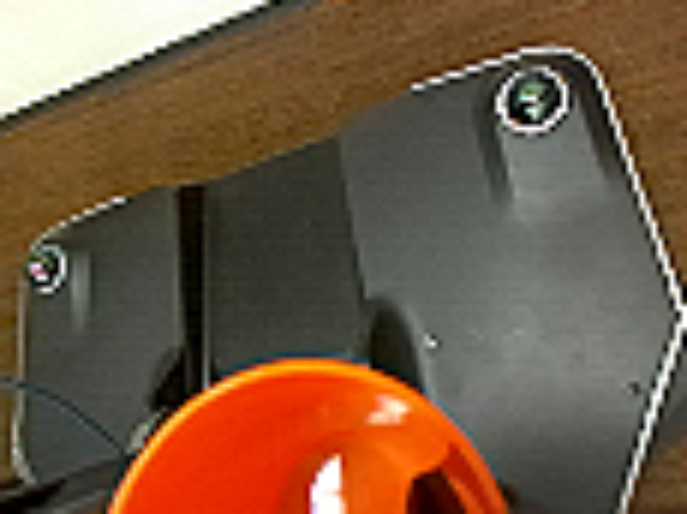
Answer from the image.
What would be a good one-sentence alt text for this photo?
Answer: A glossy orange bowl in front of a dark grey, angular object on a brown wood-grain surface.
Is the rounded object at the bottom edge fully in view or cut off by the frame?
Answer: Cut off by the frame
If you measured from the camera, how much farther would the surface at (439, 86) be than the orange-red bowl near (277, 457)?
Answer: Approximately 0.344m
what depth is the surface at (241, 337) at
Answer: Approximately 0.543m
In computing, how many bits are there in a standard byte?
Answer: Eight
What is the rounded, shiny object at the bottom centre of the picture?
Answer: An orange bowl
